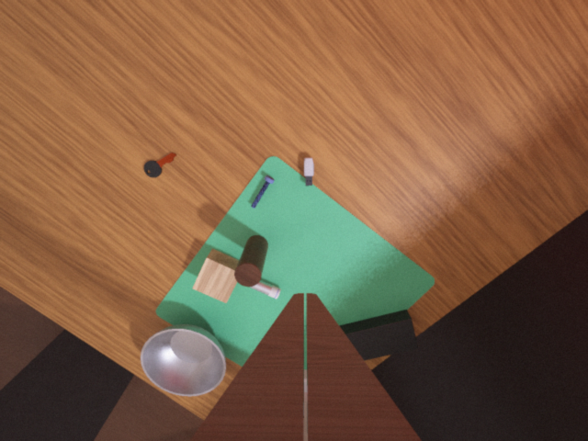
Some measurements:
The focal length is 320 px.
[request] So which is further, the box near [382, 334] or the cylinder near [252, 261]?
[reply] The box.
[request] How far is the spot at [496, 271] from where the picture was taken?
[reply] 41.7 cm.
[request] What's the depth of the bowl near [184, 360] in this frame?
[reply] 47.1 cm.
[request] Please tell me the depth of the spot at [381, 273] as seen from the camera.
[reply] 42.0 cm.
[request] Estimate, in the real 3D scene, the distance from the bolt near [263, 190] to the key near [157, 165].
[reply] 12.7 cm.
